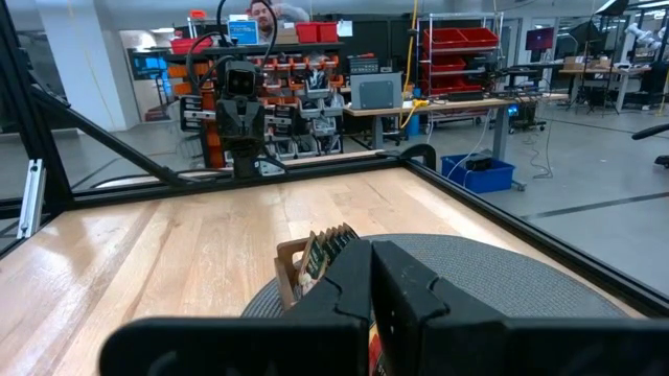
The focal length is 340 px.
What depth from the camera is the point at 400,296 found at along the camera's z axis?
0.07 metres

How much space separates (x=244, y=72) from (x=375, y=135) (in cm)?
197.9

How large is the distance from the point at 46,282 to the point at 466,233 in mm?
558

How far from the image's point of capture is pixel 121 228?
55.5cm

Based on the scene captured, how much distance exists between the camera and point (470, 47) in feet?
11.31

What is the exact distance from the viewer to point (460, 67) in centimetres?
348.8

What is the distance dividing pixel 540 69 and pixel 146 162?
3702mm

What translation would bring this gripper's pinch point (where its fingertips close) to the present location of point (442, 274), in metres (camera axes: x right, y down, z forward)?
(0.116, 0.082, 0.294)

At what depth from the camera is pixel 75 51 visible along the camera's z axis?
378.5 cm

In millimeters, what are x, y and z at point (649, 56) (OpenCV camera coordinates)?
(3507, -1485, 3791)

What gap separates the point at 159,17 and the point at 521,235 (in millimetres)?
4573

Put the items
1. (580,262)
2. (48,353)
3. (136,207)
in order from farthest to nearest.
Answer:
(136,207) → (580,262) → (48,353)

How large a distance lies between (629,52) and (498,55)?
1.68 m

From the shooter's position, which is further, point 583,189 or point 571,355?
point 583,189

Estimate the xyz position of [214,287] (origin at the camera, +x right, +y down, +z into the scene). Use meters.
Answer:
(-0.143, 0.116, 0.399)

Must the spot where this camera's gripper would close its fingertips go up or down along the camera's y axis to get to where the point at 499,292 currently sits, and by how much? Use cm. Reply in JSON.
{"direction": "down", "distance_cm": 9.4}

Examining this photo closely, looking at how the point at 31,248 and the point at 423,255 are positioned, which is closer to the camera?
the point at 423,255

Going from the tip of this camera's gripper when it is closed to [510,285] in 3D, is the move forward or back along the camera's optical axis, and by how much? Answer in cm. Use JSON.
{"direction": "forward", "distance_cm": 27.0}

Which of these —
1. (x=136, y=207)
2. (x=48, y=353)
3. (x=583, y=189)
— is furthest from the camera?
(x=583, y=189)

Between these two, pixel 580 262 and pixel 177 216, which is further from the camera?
pixel 177 216

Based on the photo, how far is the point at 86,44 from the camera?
12.434 feet

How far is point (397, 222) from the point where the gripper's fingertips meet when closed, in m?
0.44

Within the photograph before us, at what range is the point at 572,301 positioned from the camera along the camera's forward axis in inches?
13.71

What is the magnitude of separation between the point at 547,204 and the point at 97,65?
184.36 inches

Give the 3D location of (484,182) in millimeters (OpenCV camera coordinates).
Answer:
(1037, -50, 2381)

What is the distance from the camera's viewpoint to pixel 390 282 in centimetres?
7.9

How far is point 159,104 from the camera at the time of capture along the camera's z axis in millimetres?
4136
